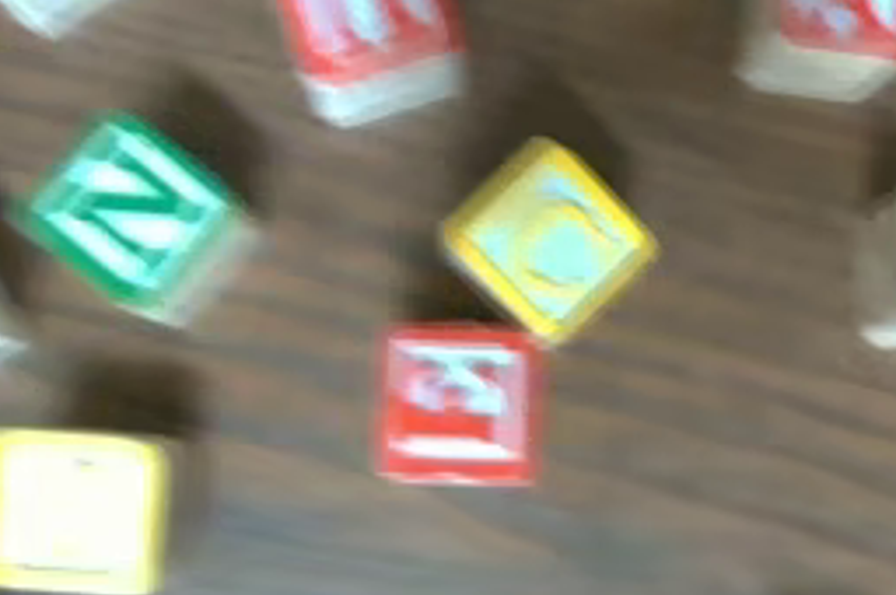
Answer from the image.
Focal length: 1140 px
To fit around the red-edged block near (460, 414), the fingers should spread 3.0 cm.
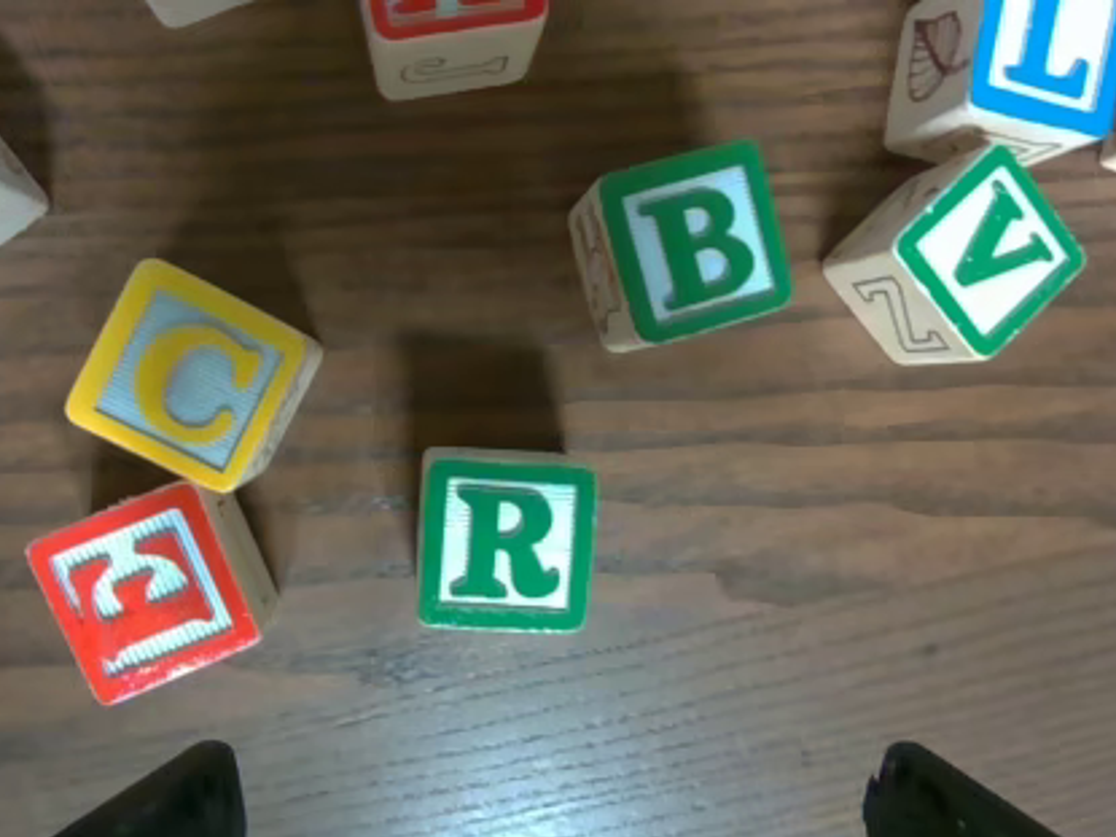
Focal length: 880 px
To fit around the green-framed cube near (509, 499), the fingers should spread 3.0 cm.
